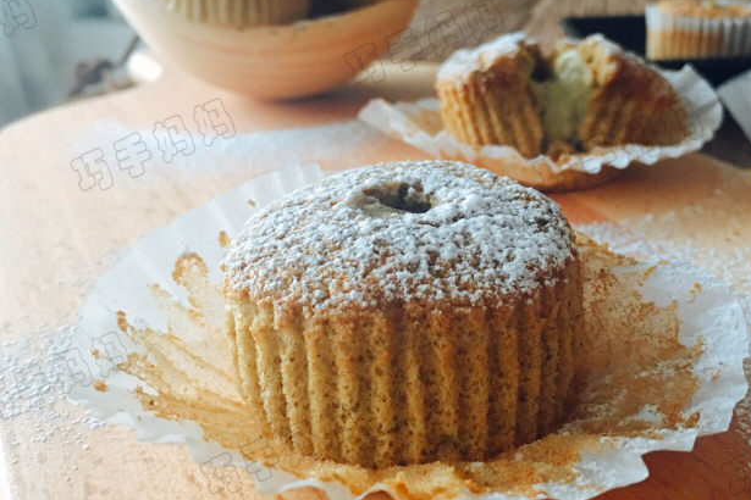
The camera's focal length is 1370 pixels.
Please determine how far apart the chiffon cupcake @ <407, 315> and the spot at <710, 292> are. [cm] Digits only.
7.0
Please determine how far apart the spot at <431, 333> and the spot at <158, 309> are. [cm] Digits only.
6.8
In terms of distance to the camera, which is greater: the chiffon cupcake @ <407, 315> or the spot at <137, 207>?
spot at <137, 207>
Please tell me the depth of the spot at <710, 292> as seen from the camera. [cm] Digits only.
29.1
